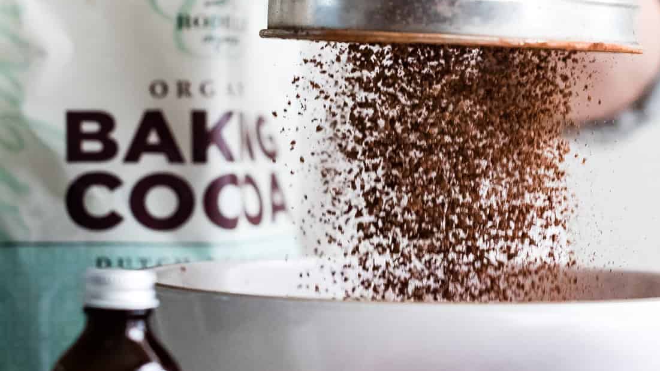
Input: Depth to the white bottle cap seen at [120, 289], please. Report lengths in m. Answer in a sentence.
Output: Measured from the camera, the white bottle cap seen at [120, 289] is 0.650 m away.
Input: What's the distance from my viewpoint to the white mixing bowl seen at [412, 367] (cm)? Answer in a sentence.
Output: Seen from the camera, the white mixing bowl seen at [412, 367] lies at a depth of 71.2 cm.
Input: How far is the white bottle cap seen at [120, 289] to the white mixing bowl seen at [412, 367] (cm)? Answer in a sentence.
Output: A straight line from the white bottle cap seen at [120, 289] to the white mixing bowl seen at [412, 367] would be 12.0 cm long.
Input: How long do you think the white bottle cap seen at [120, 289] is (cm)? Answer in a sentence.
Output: Lengthwise, the white bottle cap seen at [120, 289] comes in at around 2.3 cm.
